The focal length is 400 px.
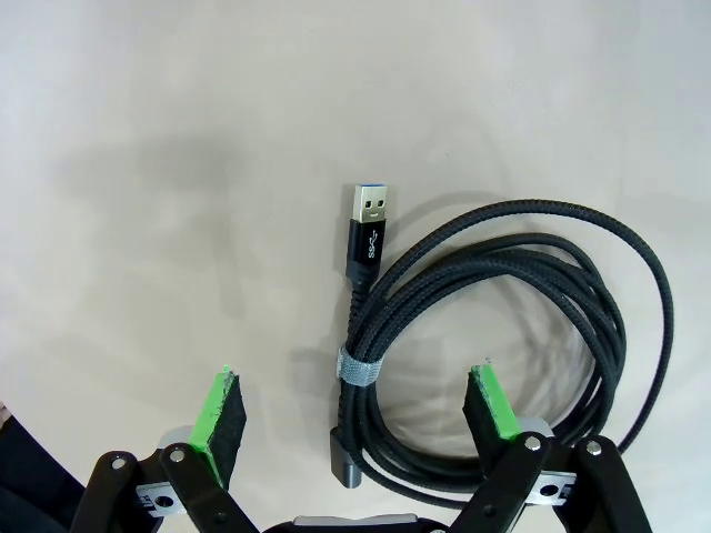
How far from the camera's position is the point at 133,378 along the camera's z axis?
0.548 feet

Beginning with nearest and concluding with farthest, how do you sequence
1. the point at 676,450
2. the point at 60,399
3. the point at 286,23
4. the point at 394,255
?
the point at 286,23 → the point at 394,255 → the point at 60,399 → the point at 676,450

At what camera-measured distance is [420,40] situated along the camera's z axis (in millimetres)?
120

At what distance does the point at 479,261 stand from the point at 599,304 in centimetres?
6.1

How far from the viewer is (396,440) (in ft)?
0.545

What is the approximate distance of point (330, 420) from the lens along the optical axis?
0.176 m

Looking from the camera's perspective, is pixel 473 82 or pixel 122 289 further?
pixel 122 289

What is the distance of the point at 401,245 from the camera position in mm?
147

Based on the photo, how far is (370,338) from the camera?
0.460ft

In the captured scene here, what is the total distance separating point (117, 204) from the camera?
13.8cm

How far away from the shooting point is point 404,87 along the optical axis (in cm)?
12.6

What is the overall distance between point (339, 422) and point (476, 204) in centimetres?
10.3

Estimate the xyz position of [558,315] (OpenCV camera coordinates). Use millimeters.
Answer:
(89, 18, 160)

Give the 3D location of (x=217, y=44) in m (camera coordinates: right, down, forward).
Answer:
(-0.048, -0.080, 0.119)

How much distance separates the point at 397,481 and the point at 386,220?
133 millimetres

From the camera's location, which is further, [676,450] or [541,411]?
[676,450]

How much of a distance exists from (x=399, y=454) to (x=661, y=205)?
0.538ft

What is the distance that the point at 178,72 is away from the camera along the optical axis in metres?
0.122

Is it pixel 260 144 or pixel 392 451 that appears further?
pixel 392 451

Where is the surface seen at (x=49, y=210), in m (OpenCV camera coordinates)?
(-0.132, -0.027, 0.137)

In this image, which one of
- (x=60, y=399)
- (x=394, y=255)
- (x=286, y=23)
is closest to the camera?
(x=286, y=23)

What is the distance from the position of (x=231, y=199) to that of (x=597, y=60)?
0.495 ft

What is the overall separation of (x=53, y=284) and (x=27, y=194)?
0.143 feet
